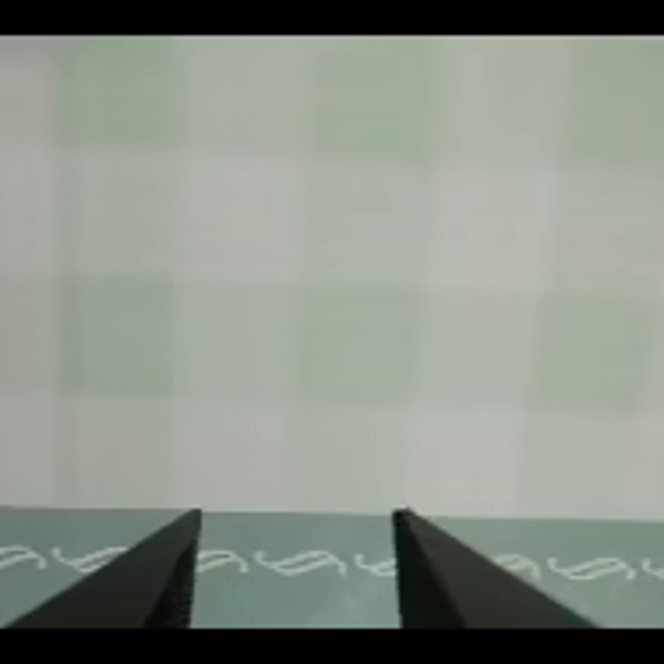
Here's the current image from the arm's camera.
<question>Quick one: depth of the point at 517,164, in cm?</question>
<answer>around 28.0 cm</answer>
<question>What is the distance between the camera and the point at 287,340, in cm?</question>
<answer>around 28.1 cm</answer>
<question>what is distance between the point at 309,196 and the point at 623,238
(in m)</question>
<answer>around 0.110 m</answer>
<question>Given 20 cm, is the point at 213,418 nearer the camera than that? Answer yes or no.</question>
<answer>no</answer>
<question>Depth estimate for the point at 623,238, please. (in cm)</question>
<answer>around 28.9 cm</answer>
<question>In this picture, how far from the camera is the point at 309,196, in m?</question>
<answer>around 0.274 m</answer>
